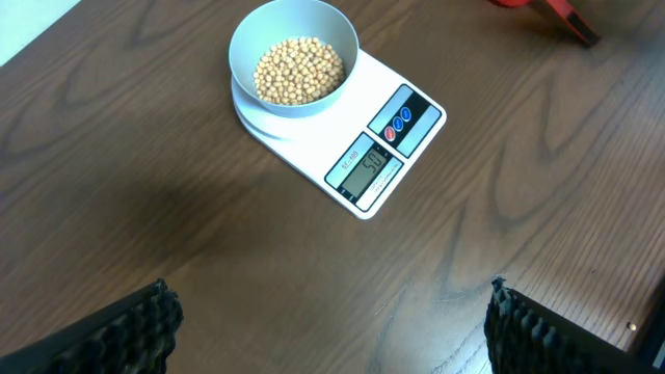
quick check: the point at [361, 308] or the point at [641, 81] closer to cam?
[1] the point at [361, 308]
[2] the point at [641, 81]
=> [1]
Tell me the distance between the point at [641, 81] and the point at [582, 323].
[1] 13.3 centimetres
[2] 29.0 centimetres
=> [2]
How far is the point at [582, 323] from me, looking through this camera?
[1] 52.9 centimetres
[2] 87.7 centimetres
[3] 31.9 centimetres
=> [3]
Work out how far the point at [183, 289] is from the camera's viewpoint.
[1] 17.5 centimetres
[2] 9.2 centimetres
[3] 33.2 centimetres
[4] 4.9 centimetres
=> [3]
So how far away from us is the point at [418, 125] in this picture?
[1] 260.4 centimetres
[2] 134.5 centimetres
[3] 69.4 centimetres
[4] 35.8 centimetres
=> [4]
From this vantage point, how far off is the point at [346, 350]?
[1] 15.3 centimetres
[2] 31.5 centimetres
=> [2]
Depth of the point at [402, 188] from the viewer?
[1] 73.5 centimetres
[2] 35.7 centimetres
[3] 17.4 centimetres
=> [2]
how far is it the point at [361, 308] to the point at [183, 289]
[1] 10.6 centimetres
[2] 6.4 centimetres
[3] 17.6 centimetres
[4] 29.0 centimetres
=> [3]
